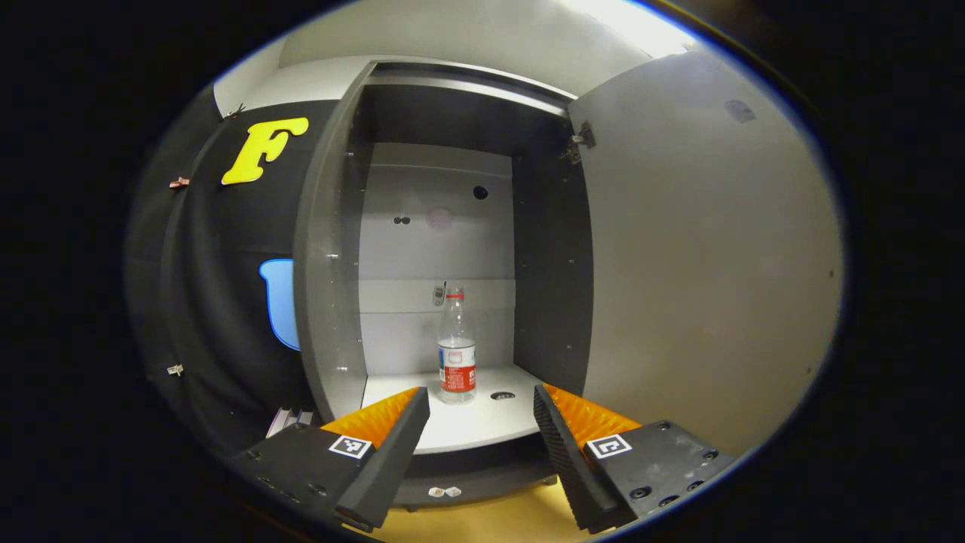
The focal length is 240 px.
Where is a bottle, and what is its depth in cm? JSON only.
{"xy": [457, 334], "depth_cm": 38.3}
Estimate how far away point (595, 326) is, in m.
0.308
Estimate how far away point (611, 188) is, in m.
0.271
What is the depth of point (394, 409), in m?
0.112
